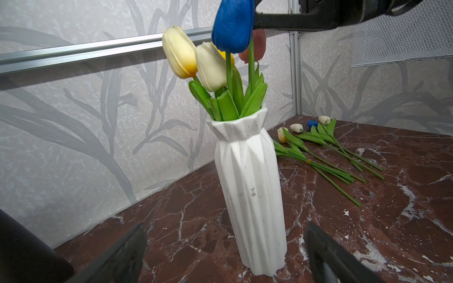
How far in the gripper's pointing direction does the white ribbed ceramic vase at [246, 159] lie beyond the fingertips (millimetres)?
91 millimetres

Give the horizontal offset in the image from the fingertips to the black vase at [44, 265]. Measure in millimetres.
317 millimetres to the left

How far is the black vase at [44, 265] beyond where the jaws currently end, along the gripper axis (millimetres)?
100 millimetres

by how far is the black vase at [44, 265] above or below the gripper axis in the wrist cam image
Measure in millimetres.
222 millimetres down

Is the white ribbed ceramic vase at [246, 159] right of the gripper or left of it?
right

